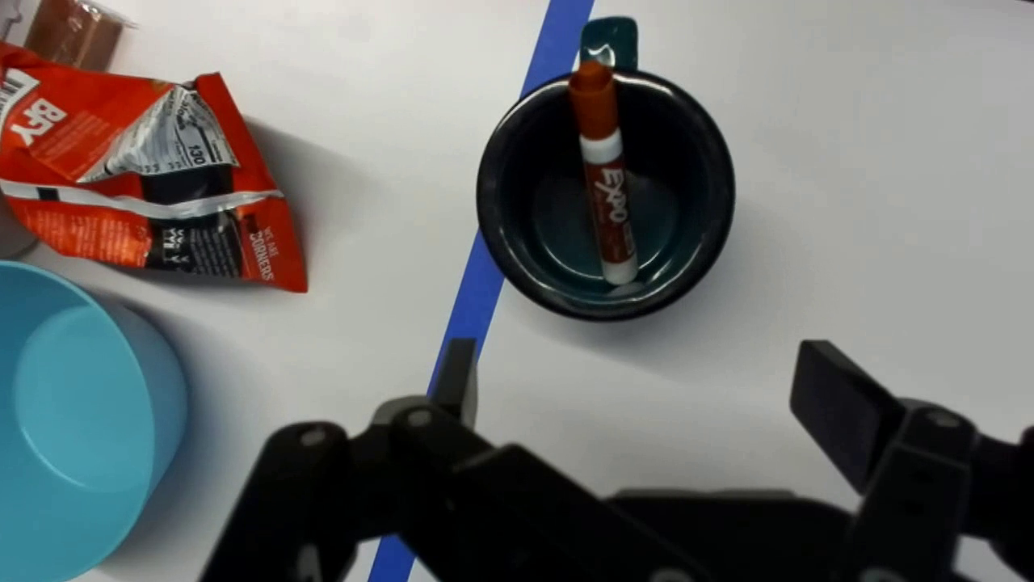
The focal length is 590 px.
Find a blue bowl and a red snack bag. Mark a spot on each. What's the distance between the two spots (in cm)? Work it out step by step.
Blue bowl: at (157, 388), depth ~ 32.7 cm
Red snack bag: at (73, 145), depth ~ 29.8 cm
Gap across the image ~ 12.9 cm
Depth gap = 32.7 - 29.8 = 2.9 cm
Straight-line distance = sqrt(gap across the image**2 + depth gap**2) = sqrt(12.9**2 + 2.9**2) = 13.2 cm
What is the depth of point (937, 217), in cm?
30.7
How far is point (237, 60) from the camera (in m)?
0.357
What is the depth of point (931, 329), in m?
0.312
